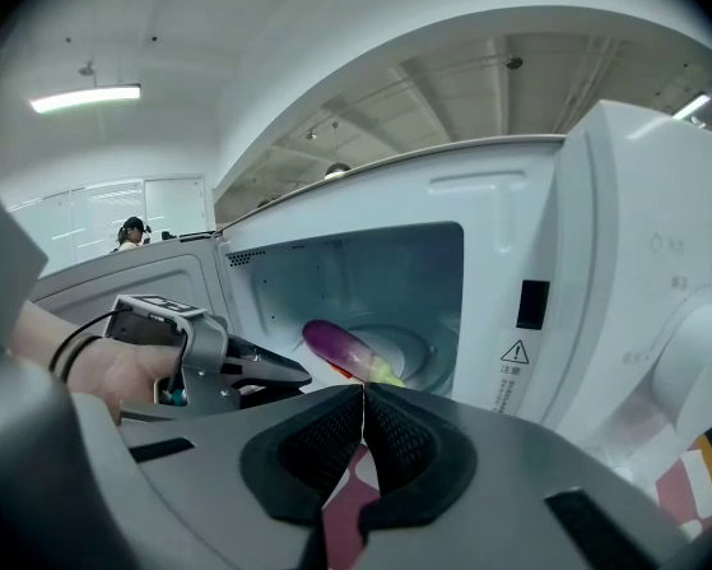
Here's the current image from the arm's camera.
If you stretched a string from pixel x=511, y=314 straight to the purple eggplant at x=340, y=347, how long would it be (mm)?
about 188 millimetres
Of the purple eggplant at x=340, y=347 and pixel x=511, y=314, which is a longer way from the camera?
the purple eggplant at x=340, y=347
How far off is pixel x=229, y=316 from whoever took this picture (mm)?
about 257 millimetres
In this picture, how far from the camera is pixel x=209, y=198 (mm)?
about 2631 millimetres
